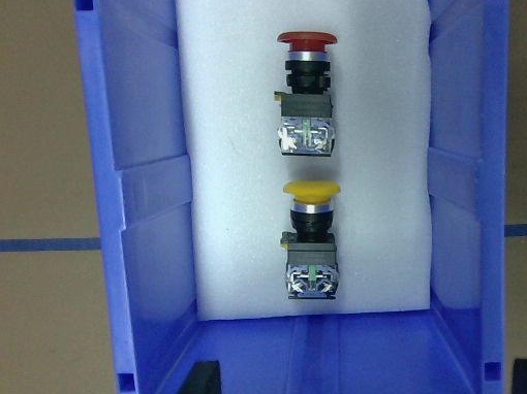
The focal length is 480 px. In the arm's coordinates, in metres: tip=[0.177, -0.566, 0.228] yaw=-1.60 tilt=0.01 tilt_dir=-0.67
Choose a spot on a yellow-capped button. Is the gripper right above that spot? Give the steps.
Yellow-capped button: pixel (308, 191)
Spot straight below the gripper: (350, 250)
Gap right in the image ~ -0.028 m
Gap up in the image ~ 0.046 m
Image right, in the arm's axes = (cos(yaw), sin(yaw)) = (cos(-1.60), sin(-1.60)) = (-0.029, -1.000)
Image up, in the arm's axes = (-sin(yaw), cos(yaw)) = (1.000, -0.029)
Move = gap right * image right + gap up * image up = -0.028 * (-0.029, -1.000) + 0.046 * (1.000, -0.029) = (0.047, 0.027) m
Target = tip + move = (0.177, -0.566) + (0.047, 0.027) = (0.224, -0.539) m
Distance to move = sqrt(0.047**2 + 0.027**2) = 0.054 m
Lined up (within 0.02 m)? 0.054 >= 0.02, so no
